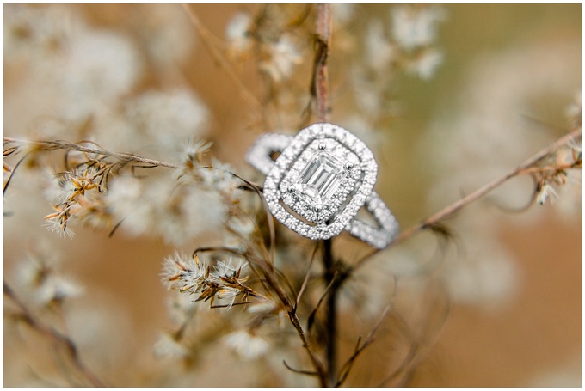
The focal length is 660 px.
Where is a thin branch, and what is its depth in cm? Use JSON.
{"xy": [478, 192], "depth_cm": 7.8}
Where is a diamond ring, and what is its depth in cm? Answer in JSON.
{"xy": [323, 183], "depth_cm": 7.9}
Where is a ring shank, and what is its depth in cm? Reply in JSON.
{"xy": [354, 224], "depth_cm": 8.4}
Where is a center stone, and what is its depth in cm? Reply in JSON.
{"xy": [321, 178], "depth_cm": 7.9}
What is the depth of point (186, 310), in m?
0.08
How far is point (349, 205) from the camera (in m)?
0.08
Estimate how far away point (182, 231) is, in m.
0.09
